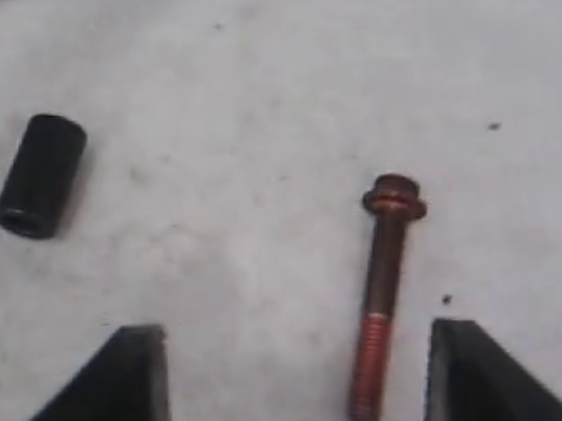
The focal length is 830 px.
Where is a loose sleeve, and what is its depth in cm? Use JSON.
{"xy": [39, 175], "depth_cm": 23.6}
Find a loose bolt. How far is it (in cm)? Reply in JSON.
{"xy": [379, 301], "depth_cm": 24.7}
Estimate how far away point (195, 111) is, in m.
0.28
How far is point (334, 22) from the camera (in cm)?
31.1
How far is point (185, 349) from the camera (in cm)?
23.6
